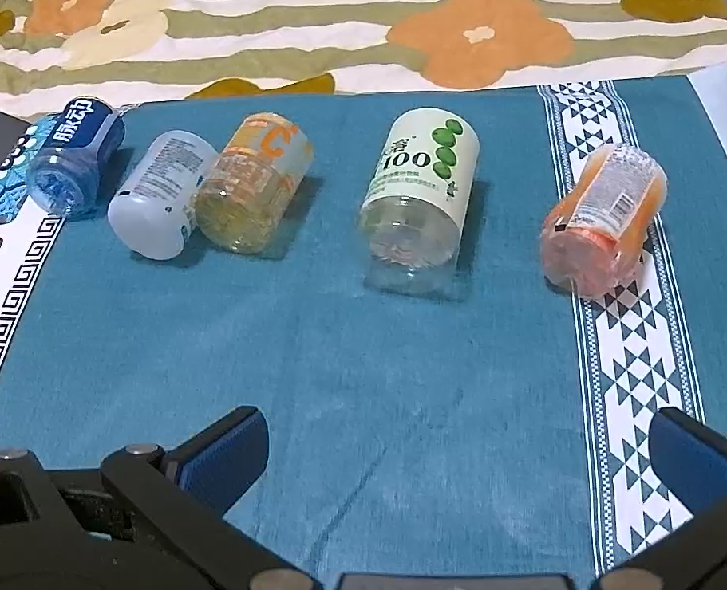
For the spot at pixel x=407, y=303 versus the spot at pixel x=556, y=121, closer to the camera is the spot at pixel x=407, y=303.
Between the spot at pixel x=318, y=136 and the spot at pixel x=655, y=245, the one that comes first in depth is the spot at pixel x=655, y=245.
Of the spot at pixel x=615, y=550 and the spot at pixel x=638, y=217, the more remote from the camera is the spot at pixel x=638, y=217.
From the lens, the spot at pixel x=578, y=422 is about thirty centimetres away.
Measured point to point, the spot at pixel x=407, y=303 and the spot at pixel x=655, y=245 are seventeen centimetres apart.
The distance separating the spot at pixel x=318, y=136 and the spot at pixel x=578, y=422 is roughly thirty centimetres.
